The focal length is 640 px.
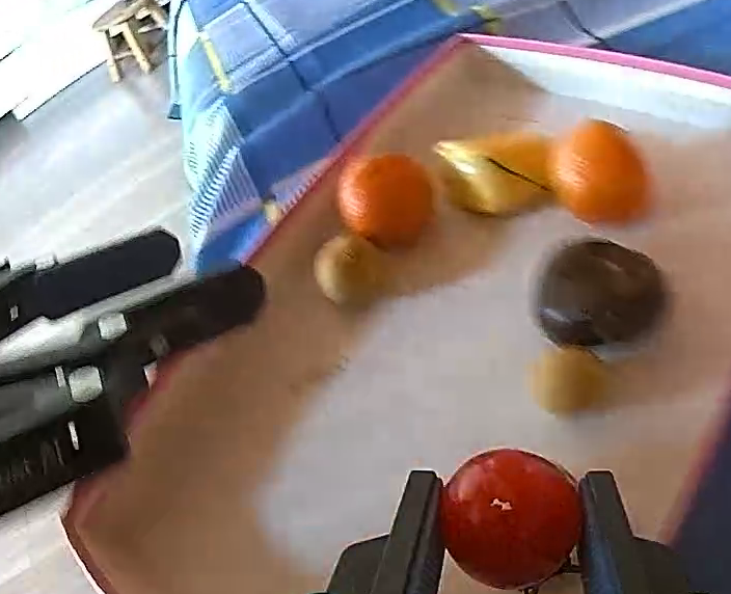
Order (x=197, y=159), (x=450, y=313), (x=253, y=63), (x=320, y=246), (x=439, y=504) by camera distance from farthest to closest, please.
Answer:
(x=253, y=63)
(x=197, y=159)
(x=320, y=246)
(x=450, y=313)
(x=439, y=504)

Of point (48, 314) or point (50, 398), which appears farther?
point (48, 314)

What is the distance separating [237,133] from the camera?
0.379 metres

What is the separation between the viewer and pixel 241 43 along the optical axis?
485 millimetres

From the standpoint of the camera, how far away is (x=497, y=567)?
10.4cm

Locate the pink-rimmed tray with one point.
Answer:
(661, 408)

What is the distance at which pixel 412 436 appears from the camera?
0.217m

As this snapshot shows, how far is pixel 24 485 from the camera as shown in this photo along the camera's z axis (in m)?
0.109

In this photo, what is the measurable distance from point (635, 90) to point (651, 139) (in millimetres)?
26

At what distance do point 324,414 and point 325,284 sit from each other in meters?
0.052

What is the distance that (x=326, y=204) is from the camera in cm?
28.3

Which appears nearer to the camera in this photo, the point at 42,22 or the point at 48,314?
the point at 48,314

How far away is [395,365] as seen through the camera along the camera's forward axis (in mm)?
237

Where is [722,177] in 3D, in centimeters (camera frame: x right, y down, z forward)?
(14.5, -5.2, 23.1)

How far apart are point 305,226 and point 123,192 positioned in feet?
4.471

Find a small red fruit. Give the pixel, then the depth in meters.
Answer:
(513, 516), 0.102 meters

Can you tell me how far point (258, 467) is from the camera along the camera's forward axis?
233 mm

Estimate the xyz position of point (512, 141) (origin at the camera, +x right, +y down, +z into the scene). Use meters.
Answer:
(0.058, -0.064, 0.249)
